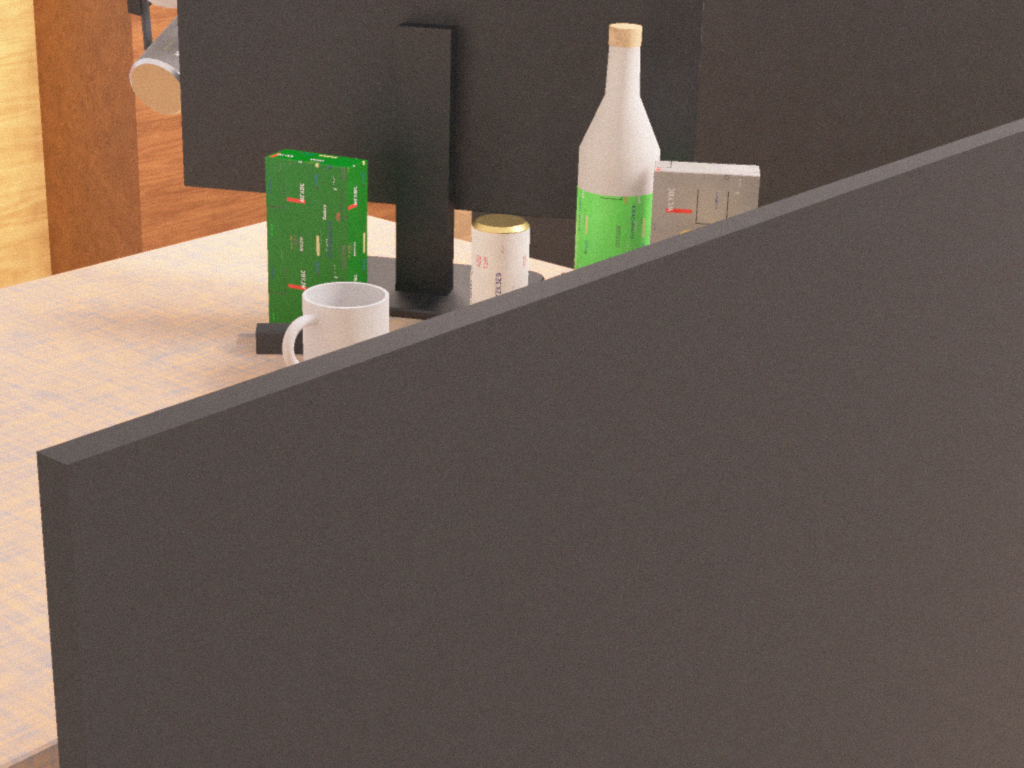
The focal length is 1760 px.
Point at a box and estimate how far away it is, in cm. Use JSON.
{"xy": [313, 226], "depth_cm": 166.2}
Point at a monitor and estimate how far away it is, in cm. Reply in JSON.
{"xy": [426, 107], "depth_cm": 173.6}
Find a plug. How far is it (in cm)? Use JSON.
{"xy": [270, 339], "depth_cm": 164.1}
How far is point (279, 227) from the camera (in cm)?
167.9
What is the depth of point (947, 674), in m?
1.493
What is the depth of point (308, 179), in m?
1.648
